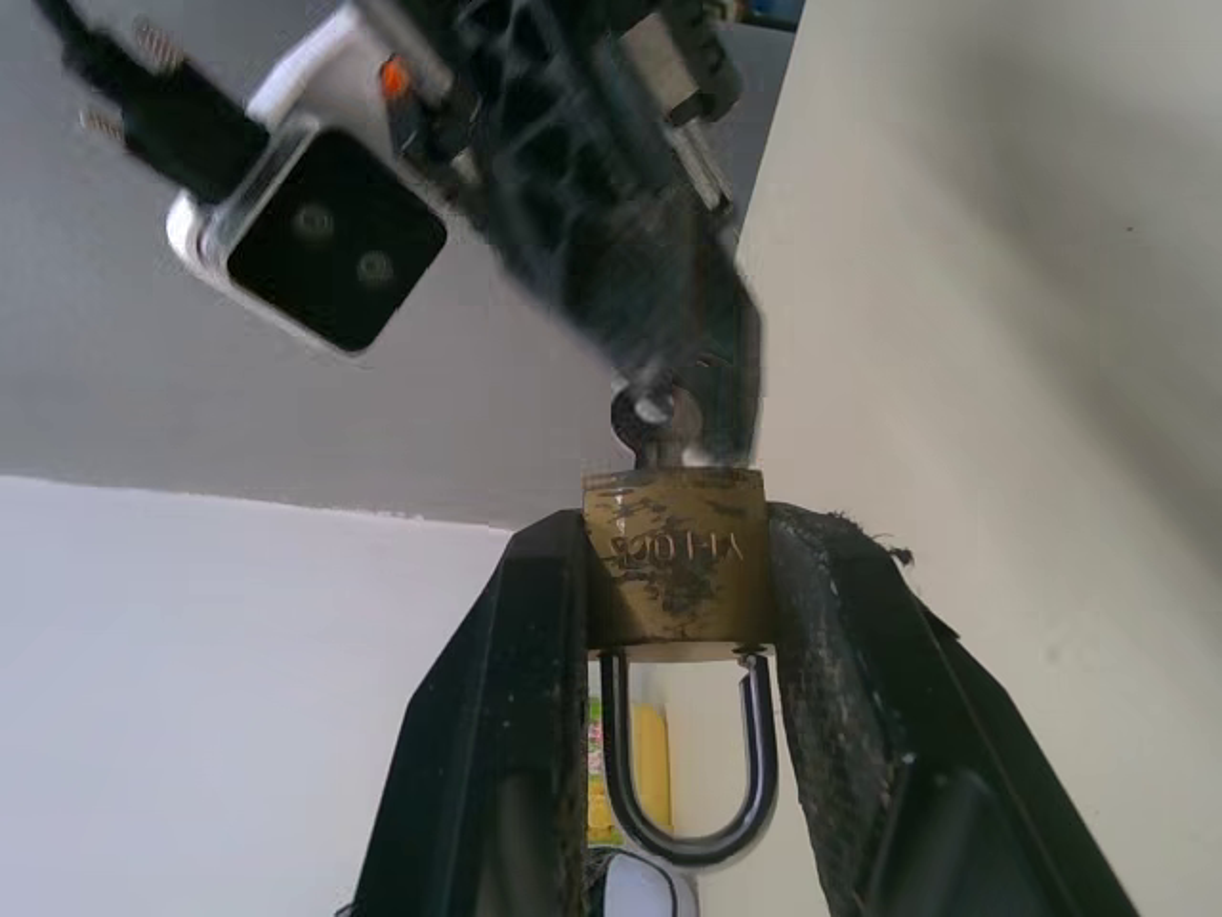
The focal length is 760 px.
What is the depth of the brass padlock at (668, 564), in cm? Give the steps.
True size ≈ 2.1 cm
Edge pixels: (596, 567), (767, 561)
Apparent size = √((767 - 596)² + (567 - 561)²) = 171 px
Distance = focal length · true size / apparent size = 760 · 2.1 / 171 = 9.3 cm
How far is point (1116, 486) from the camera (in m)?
0.180
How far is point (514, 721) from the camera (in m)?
0.062
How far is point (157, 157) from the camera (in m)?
0.140
